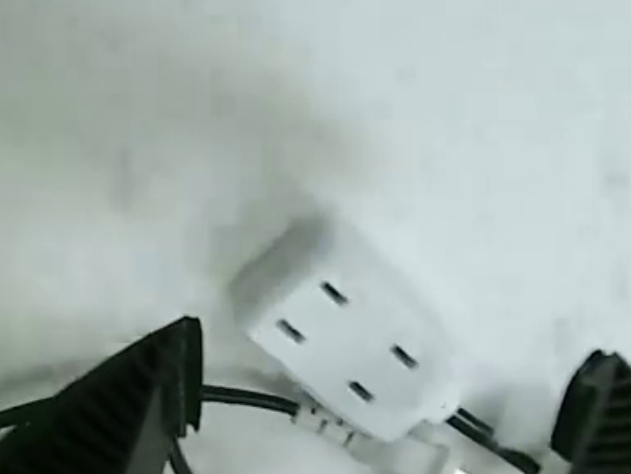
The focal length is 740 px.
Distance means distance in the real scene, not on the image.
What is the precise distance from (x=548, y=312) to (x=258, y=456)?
0.080 meters

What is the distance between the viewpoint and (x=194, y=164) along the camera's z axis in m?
0.164

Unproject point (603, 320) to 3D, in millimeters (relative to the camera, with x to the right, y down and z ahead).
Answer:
(68, 20, 183)

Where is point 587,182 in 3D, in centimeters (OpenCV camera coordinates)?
(6.0, -1.2, 17.1)

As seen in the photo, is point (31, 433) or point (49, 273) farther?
point (49, 273)

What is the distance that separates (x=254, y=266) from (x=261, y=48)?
4.9cm

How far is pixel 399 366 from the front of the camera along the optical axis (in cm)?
16.0

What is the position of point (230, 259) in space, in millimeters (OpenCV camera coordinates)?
(-20, 5, 172)

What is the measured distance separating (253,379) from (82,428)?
0.279 feet

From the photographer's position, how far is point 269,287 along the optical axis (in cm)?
17.1

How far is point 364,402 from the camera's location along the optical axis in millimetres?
164

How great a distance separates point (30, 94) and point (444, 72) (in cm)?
8.9

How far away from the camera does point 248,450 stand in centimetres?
18.9

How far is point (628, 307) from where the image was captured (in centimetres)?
18.2

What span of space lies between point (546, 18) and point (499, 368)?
8.1 cm

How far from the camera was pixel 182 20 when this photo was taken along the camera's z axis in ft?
0.505

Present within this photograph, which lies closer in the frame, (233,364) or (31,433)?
(31,433)

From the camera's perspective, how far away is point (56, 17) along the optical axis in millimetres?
152

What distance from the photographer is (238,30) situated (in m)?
0.155
